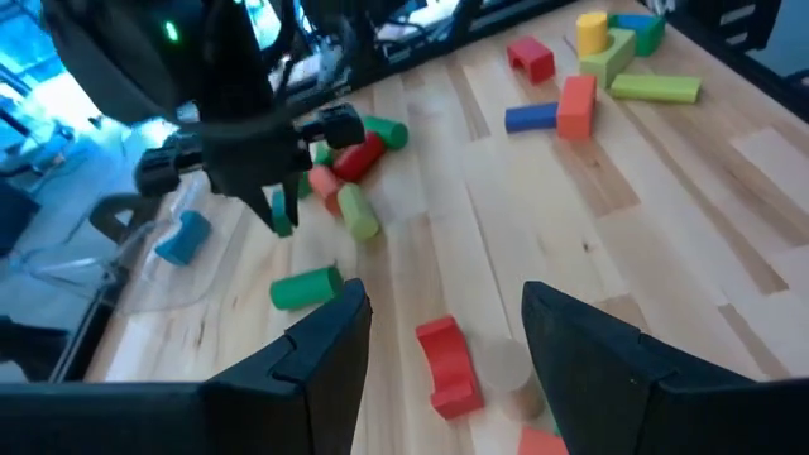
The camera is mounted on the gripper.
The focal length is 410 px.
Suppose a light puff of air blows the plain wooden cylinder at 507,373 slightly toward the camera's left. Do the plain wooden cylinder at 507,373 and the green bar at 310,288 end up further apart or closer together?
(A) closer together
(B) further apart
A
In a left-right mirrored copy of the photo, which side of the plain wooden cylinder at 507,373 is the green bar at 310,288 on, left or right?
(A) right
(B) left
A
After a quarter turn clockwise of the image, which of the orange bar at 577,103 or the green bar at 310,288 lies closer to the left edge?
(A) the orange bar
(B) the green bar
B
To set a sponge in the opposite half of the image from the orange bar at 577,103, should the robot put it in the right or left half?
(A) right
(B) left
B
